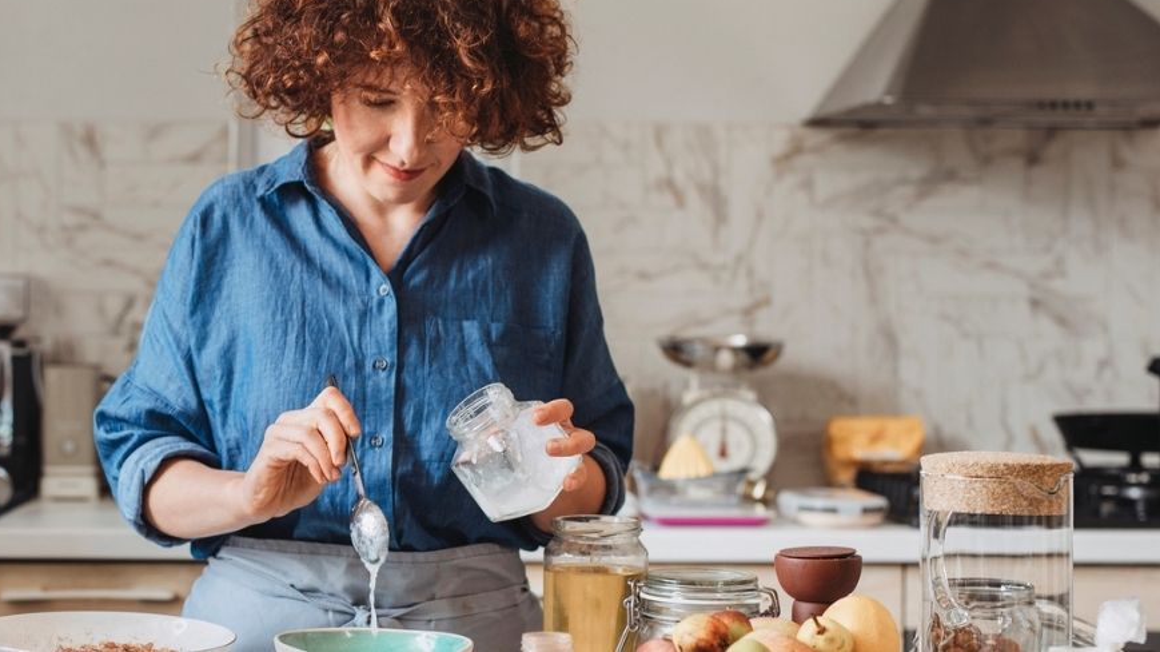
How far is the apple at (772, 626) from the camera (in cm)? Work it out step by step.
Edge pixels: (750, 622), (799, 627)
True span ~ 3.7 cm
Span in pixels = sqrt((799 - 750)**2 + (627 - 622)**2) = 49 px
Focal length ~ 1630 px
Depth = focal length * true span / span in pixels = 1630 * 3.7 / 49 = 123.1 cm
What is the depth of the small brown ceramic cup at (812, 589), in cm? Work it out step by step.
Edge pixels: (773, 569), (862, 569)
True span ~ 7.3 cm
Span in pixels = 862 - 773 = 89 px
Depth = focal length * true span / span in pixels = 1630 * 7.3 / 89 = 133.7 cm
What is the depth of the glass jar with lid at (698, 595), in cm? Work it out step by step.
Edge pixels: (622, 632), (779, 593)
True span ~ 12.8 cm
Span in pixels = sqrt((779 - 622)**2 + (632 - 593)**2) = 162 px
Depth = focal length * true span / span in pixels = 1630 * 12.8 / 162 = 128.8 cm
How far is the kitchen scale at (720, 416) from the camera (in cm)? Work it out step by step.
Edge pixels: (720, 335), (720, 472)
True span ~ 26.8 cm
Span in pixels = 472 - 335 = 137 px
Depth = focal length * true span / span in pixels = 1630 * 26.8 / 137 = 318.9 cm
